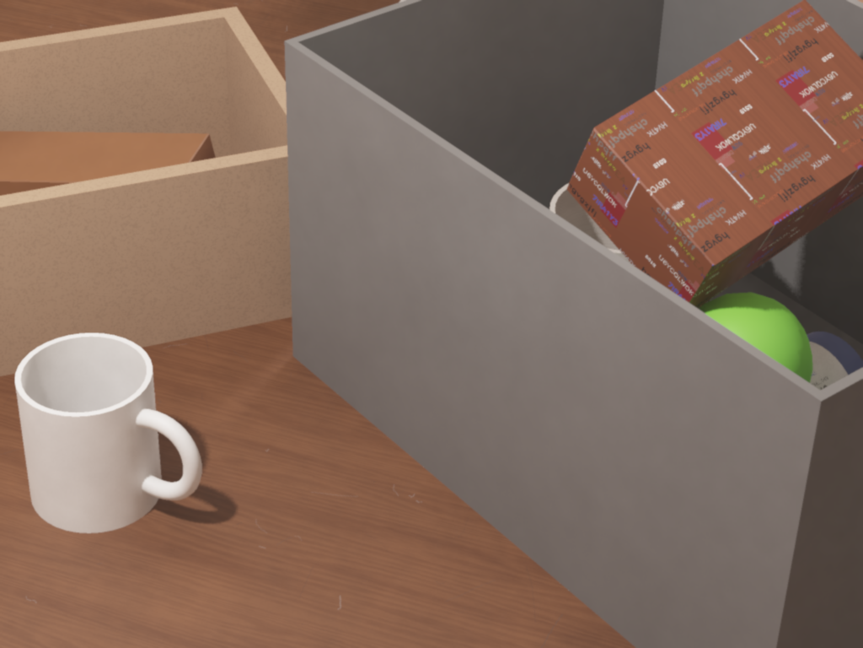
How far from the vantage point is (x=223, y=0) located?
1.58 meters

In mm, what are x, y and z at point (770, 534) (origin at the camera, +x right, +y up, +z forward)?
(155, -96, 866)

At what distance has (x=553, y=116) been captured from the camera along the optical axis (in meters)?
1.23

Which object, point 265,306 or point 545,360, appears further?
point 265,306

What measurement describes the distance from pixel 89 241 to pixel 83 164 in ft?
0.29

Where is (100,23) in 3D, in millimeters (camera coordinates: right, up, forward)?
(-268, 244, 1540)

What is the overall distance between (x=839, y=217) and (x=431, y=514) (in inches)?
12.86

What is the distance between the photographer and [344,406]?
1148mm

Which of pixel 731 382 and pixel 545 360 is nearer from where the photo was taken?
pixel 731 382

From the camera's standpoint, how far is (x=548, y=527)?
3.339ft

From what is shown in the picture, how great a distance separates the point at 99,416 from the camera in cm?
100.6

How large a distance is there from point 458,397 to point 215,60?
1.260ft

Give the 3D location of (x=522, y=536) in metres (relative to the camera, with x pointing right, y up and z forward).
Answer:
(0.050, -0.116, 1.043)

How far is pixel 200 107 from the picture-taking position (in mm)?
1327

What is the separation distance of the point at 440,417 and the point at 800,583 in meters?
0.26

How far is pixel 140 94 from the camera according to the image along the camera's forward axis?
1.30m

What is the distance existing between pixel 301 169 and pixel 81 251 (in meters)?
0.15

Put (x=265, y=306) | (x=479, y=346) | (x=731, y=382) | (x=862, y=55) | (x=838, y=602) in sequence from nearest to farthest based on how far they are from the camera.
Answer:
(x=731, y=382) < (x=838, y=602) < (x=479, y=346) < (x=862, y=55) < (x=265, y=306)

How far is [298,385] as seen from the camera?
45.79 inches

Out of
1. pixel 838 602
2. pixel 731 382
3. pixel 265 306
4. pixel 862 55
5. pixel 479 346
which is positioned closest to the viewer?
pixel 731 382

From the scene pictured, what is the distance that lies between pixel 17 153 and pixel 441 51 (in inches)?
11.60

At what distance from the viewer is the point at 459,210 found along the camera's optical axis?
97.6 cm

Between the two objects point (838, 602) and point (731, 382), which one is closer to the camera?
point (731, 382)
